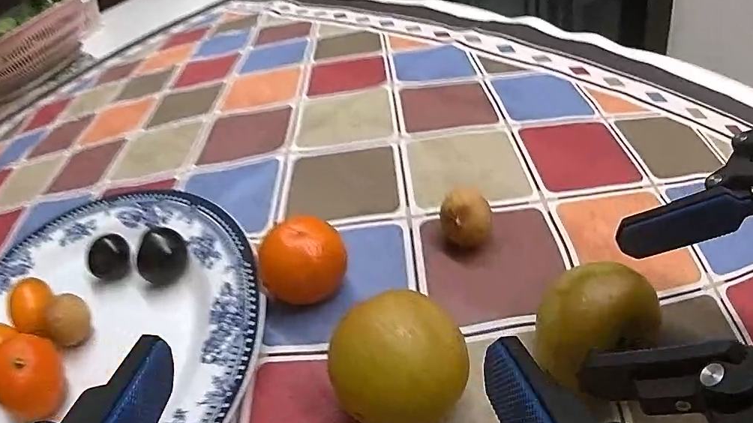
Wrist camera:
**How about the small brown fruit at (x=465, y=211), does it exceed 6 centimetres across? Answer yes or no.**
No.

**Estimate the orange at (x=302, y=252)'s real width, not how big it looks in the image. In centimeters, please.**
4 centimetres.

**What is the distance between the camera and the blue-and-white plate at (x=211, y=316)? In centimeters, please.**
20 centimetres.

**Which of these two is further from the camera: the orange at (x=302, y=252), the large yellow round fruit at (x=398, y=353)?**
The orange.

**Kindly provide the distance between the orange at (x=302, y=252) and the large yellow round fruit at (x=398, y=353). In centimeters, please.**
7 centimetres.

